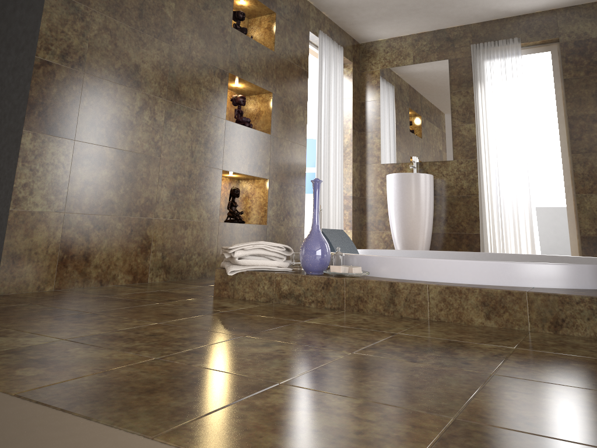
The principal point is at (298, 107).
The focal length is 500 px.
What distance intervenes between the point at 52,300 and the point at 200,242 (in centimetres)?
127

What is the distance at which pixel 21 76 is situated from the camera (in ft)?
7.93

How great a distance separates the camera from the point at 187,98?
10.7 ft

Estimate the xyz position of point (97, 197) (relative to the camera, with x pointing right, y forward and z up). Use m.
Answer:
(-1.04, 2.61, -0.46)

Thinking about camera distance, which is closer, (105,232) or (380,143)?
(105,232)

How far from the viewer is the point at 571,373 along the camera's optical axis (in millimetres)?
1120

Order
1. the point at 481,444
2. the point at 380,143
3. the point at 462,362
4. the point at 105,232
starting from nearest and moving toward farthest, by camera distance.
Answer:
the point at 481,444 → the point at 462,362 → the point at 105,232 → the point at 380,143

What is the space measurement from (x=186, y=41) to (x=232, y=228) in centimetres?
133

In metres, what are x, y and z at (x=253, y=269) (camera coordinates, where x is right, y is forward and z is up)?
(-0.20, 2.25, -0.72)

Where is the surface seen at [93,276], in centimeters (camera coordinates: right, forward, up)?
(-104, 255, -85)

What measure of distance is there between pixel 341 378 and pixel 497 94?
14.5 feet

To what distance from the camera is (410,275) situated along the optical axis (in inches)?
79.3

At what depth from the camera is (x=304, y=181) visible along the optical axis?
4.47 metres

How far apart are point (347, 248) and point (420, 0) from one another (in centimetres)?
268

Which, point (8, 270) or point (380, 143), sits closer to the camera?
point (8, 270)

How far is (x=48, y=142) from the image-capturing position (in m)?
2.41

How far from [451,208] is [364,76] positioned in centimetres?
176

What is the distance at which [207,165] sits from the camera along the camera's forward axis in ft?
11.1

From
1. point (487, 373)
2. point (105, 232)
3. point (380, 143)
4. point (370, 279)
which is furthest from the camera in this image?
point (380, 143)

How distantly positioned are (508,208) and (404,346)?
3.74 m

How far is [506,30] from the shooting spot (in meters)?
5.10

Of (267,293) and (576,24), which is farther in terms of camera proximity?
(576,24)

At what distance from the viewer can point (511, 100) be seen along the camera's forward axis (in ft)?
16.1
